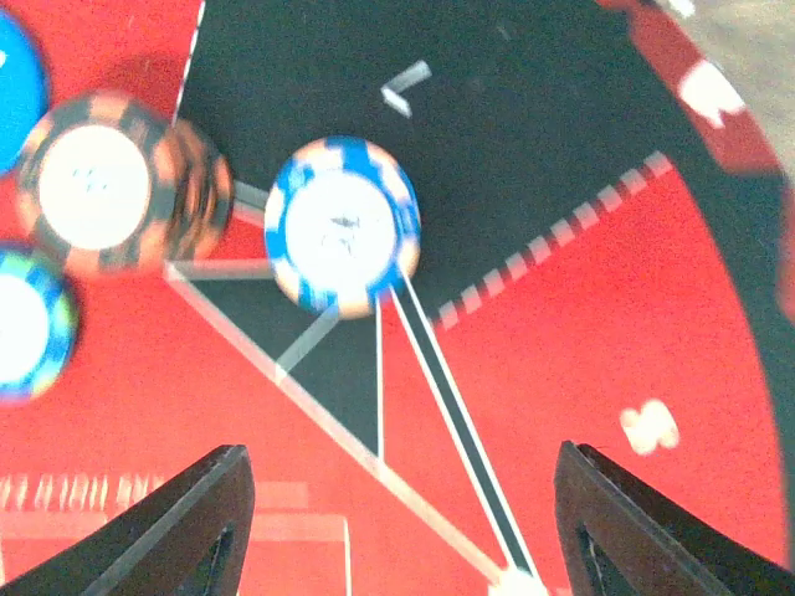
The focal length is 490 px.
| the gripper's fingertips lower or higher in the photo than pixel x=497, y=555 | higher |
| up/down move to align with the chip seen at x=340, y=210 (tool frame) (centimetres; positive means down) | -3.9 |
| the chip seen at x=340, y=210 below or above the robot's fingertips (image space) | above |
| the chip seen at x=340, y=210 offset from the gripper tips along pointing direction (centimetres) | 4.9 |
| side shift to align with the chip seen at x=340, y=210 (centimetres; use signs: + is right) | -1.6 |
